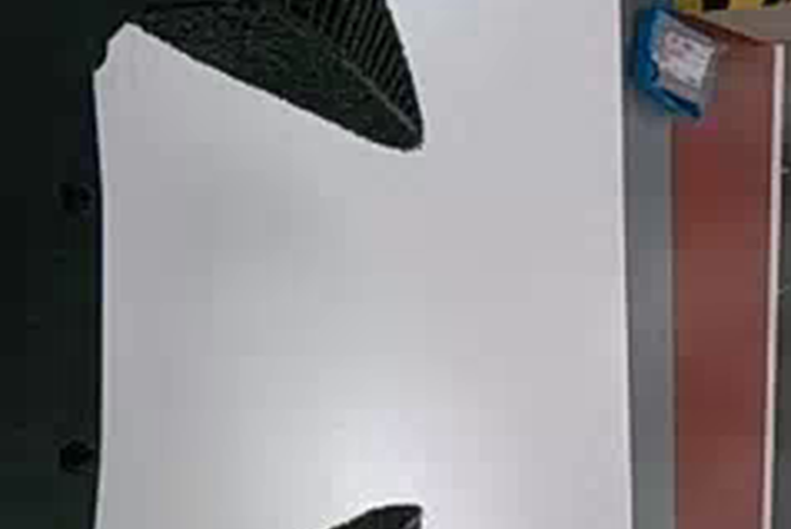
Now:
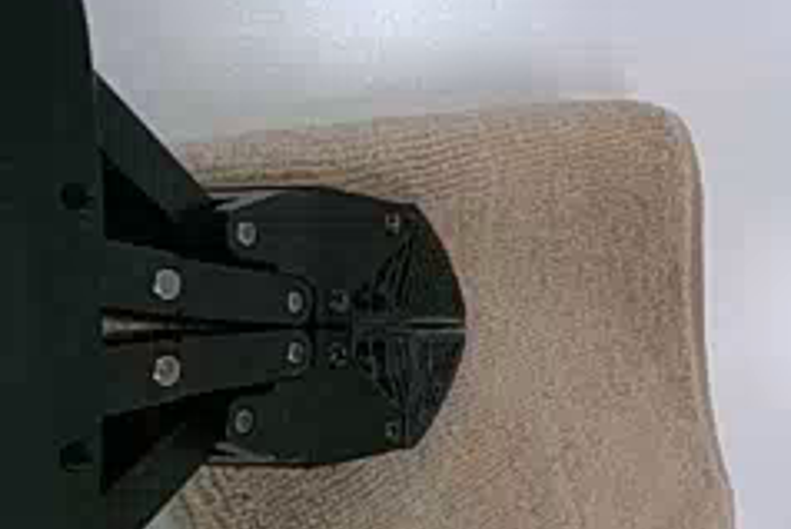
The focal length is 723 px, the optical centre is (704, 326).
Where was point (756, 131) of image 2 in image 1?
[519, 275]
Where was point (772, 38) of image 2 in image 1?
[558, 189]
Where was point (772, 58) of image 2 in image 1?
[553, 207]
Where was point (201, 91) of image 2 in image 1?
out of view
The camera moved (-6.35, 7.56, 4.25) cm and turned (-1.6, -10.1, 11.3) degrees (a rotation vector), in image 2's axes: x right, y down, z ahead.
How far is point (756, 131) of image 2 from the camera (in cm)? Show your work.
Match in image 1: (519, 275)
Lens distortion: small
Without the rotation = (519, 275) rotated by (1.6, 10.1, -11.3) degrees = (641, 280)
Shift in y = 280 - 131 = 149 px
Pixels from centre = 280 - 326 = -46 px
Depth = (focal length · move down - pixels from centre · move ahead) / shift = (723 · 7.56 - (-46) · 4.25) / 149 = (5465.88 - (-195.5)) / 149 = 5661.38 / 149 = 38.0 cm
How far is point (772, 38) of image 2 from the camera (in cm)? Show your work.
Match in image 1: (558, 189)
Lens distortion: small
Without the rotation = (558, 189) rotated by (1.6, 10.1, -11.3) degrees = (661, 190)
Shift in y = 190 - 38 = 152 px
Pixels from centre = 190 - 326 = -136 px
Depth = (focal length · move down - pixels from centre · move ahead) / shift = (723 · 7.56 - (-136) · 4.25) / 152 = (5465.88 - (-578)) / 152 = 6043.88 / 152 = 39.8 cm
